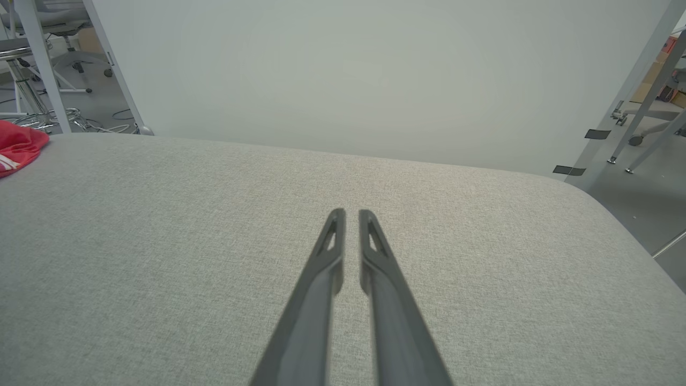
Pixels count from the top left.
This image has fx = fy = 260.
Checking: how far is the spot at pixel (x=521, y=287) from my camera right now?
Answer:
24.8 centimetres
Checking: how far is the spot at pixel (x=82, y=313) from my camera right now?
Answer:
21.2 centimetres
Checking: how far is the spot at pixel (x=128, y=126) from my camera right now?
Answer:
136.0 centimetres
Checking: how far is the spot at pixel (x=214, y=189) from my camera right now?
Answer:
34.4 centimetres
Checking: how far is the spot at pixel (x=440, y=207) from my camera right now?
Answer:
33.6 centimetres
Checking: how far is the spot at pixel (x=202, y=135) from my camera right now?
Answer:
75.7 centimetres
